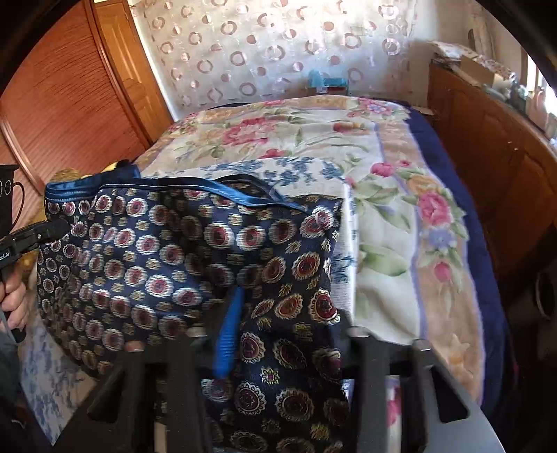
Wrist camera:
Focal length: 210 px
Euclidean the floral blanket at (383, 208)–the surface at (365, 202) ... 5 centimetres
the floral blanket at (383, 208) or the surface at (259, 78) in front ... The floral blanket at (383, 208)
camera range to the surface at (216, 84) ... 153 centimetres
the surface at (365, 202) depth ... 55 centimetres
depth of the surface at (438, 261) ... 40 centimetres
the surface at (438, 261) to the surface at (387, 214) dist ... 18 centimetres
